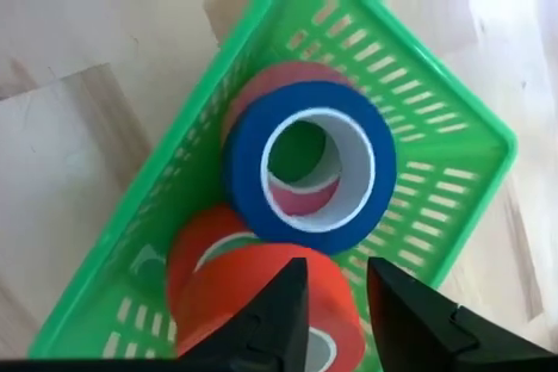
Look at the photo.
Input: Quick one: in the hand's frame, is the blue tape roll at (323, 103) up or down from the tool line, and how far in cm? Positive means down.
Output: -4.5
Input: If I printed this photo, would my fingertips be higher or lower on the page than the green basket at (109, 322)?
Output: higher
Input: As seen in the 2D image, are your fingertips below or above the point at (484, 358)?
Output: above
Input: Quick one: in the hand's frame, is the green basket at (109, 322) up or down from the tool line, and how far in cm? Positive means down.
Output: +4.6
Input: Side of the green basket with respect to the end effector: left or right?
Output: left
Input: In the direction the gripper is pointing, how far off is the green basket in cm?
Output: 4.3
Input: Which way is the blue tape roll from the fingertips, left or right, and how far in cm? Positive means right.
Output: -0.6
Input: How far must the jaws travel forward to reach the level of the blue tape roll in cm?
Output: 3.7
